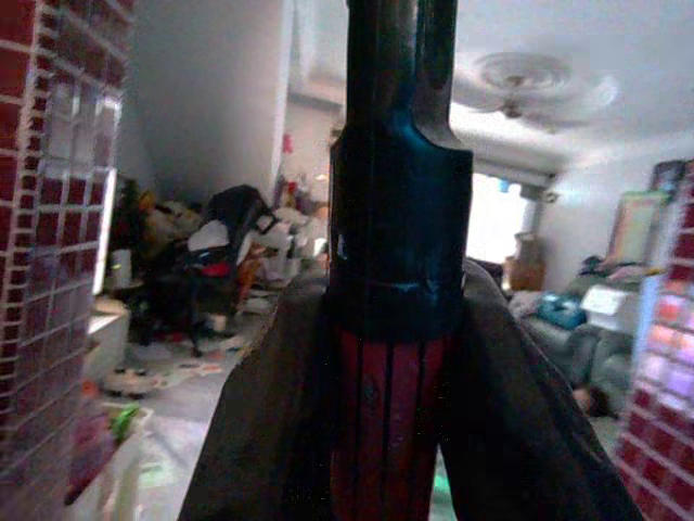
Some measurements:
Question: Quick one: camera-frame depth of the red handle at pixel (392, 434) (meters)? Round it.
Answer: About 0.07 m

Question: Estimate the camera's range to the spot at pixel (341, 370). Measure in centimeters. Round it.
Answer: About 7 cm

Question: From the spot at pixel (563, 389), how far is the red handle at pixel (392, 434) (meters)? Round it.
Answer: About 0.03 m

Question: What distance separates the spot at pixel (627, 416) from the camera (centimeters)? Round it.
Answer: About 73 cm

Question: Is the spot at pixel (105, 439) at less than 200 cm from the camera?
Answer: Yes

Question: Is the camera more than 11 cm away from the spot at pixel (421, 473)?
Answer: No

